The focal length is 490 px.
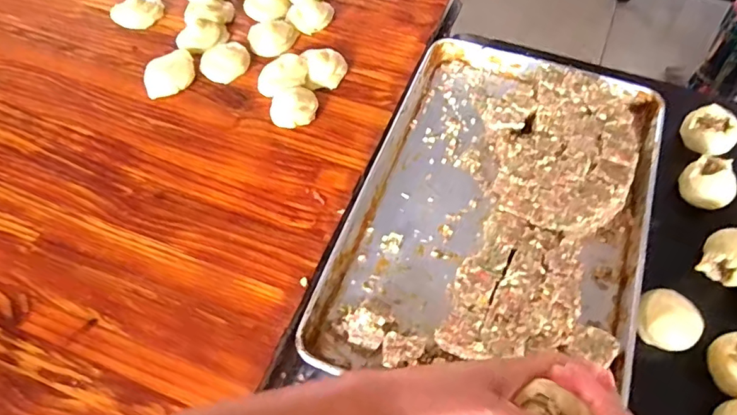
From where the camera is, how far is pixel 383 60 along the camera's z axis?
0.880m

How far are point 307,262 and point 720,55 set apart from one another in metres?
1.416

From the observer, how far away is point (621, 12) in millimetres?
1945

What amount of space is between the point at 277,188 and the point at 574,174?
17.53 inches

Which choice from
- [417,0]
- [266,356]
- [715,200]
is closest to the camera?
[266,356]

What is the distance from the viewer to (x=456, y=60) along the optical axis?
2.939 feet

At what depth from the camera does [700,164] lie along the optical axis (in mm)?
715

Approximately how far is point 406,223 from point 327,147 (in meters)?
0.179

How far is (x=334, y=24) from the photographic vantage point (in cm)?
92.3

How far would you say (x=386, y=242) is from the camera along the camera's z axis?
735mm

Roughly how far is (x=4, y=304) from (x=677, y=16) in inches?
89.71

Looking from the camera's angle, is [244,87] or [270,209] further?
[244,87]

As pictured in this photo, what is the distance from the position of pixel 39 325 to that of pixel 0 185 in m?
0.262

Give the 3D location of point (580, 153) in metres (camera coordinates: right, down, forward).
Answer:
(0.323, -0.082, 0.728)

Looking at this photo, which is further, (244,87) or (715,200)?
(244,87)

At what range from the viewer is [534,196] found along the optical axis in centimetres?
69.7

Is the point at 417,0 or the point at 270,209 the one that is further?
the point at 417,0

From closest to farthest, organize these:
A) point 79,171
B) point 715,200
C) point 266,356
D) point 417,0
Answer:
point 266,356, point 715,200, point 79,171, point 417,0

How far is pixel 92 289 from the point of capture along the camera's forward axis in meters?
0.683

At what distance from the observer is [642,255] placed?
0.659 m

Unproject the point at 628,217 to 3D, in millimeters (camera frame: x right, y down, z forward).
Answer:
(393, 15, 723)

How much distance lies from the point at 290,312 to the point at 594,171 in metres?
0.480

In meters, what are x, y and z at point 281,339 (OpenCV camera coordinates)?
(-0.111, 0.170, 0.647)
